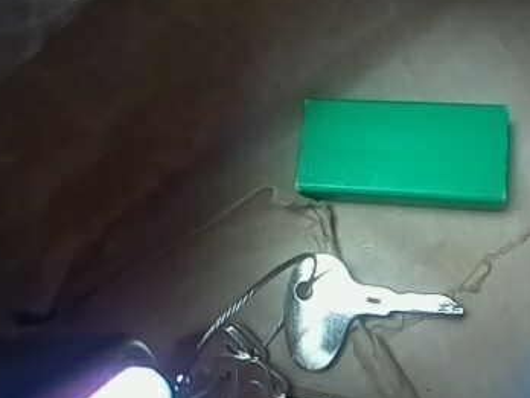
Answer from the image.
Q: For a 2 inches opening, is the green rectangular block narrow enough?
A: yes
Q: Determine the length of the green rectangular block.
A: 2.3 inches
